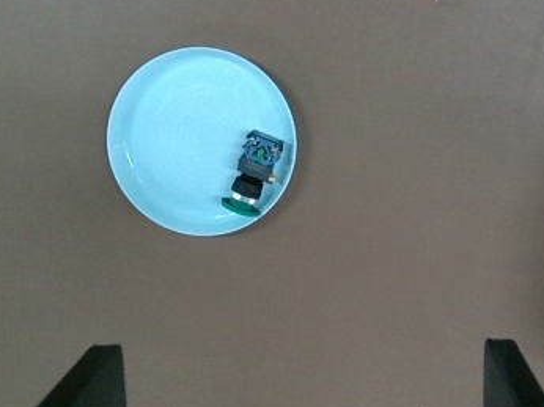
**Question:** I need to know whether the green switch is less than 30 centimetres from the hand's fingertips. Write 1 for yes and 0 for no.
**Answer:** 0

